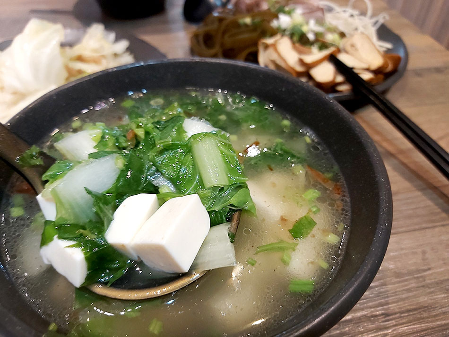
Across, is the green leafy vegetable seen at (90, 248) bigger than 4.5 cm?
no
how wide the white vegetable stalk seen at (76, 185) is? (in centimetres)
roughly 2 cm
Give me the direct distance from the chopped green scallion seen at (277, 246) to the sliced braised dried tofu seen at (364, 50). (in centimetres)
roughly 23 cm
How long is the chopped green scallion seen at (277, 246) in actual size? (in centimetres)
roughly 2 cm
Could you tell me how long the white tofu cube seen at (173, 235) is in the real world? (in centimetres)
roughly 4 cm
